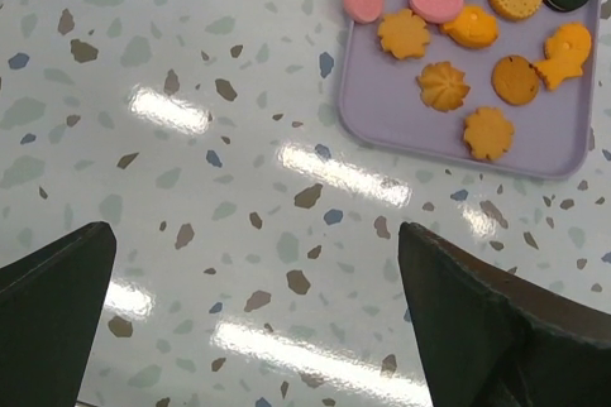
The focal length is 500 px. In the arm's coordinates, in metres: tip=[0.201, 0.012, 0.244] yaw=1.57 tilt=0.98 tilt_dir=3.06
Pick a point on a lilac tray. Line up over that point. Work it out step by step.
Lilac tray: at (383, 113)
Where the gripper would land: (232, 224)
Gap right in the image ≈ 0.123 m
Gap up in the image ≈ 0.090 m
Image right, in the arm's axes = (cos(yaw), sin(yaw)) = (cos(1.57), sin(1.57)) = (0.001, 1.000)
Image up, in the arm's axes = (-sin(yaw), cos(yaw)) = (-1.000, 0.001)
Move = gap right × image right + gap up × image up = 0.123 × (0.001, 1.000) + 0.090 × (-1.000, 0.001) = (-0.090, 0.123) m
Target = tip + move = (0.201, 0.012) + (-0.090, 0.123) = (0.111, 0.135) m
Distance to move = √((-0.090)² + 0.123²) = 0.152 m
Lined up to begin with (within 0.02 m)? 0.152 ≥ 0.02, so no
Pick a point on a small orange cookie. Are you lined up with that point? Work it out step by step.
Small orange cookie: at (488, 132)
Where the gripper would land: (232, 224)
Gap right in the image ≈ 0.207 m
Gap up in the image ≈ 0.074 m
Image right, in the arm's axes = (cos(yaw), sin(yaw)) = (cos(1.57), sin(1.57)) = (0.001, 1.000)
Image up, in the arm's axes = (-sin(yaw), cos(yaw)) = (-1.000, 0.001)
Move = gap right × image right + gap up × image up = 0.207 × (0.001, 1.000) + 0.074 × (-1.000, 0.001) = (-0.074, 0.207) m
Target = tip + move = (0.201, 0.012) + (-0.074, 0.207) = (0.127, 0.219) m
Distance to move = √((-0.074)² + 0.207²) = 0.220 m
Lined up (within 0.02 m)? 0.220 ≥ 0.02, so no
